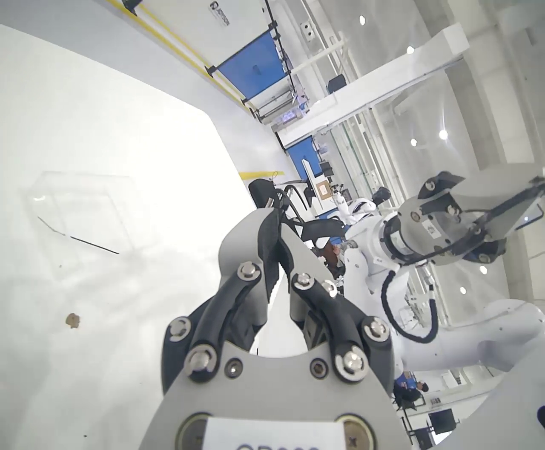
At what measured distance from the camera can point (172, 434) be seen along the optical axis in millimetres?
45

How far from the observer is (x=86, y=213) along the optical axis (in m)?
0.22

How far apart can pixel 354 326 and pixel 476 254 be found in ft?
0.55

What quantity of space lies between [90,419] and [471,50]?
477.2 cm

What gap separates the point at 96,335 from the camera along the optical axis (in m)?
0.18

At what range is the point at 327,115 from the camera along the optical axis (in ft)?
13.38

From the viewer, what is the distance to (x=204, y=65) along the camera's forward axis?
261.5 cm

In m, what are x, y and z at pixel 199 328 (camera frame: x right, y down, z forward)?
(-0.026, 0.035, 0.068)

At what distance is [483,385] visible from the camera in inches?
160.10

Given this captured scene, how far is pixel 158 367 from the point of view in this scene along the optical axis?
223 mm

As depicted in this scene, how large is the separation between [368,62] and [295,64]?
161.1 centimetres

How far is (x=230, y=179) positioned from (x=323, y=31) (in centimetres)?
553.4

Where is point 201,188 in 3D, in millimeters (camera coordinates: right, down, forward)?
(-172, -83, 456)

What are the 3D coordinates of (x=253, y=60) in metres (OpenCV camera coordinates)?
(-0.351, -2.396, 2.865)

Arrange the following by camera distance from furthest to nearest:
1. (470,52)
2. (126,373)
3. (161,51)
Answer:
(470,52), (161,51), (126,373)

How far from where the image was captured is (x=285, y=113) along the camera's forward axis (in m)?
4.47

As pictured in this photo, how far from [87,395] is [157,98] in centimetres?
51.4

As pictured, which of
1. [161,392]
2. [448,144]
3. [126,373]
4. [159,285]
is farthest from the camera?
[448,144]

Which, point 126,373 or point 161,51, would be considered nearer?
point 126,373

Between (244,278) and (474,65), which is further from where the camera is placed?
(474,65)

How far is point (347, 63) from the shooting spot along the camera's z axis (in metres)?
4.34

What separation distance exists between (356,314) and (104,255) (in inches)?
10.52
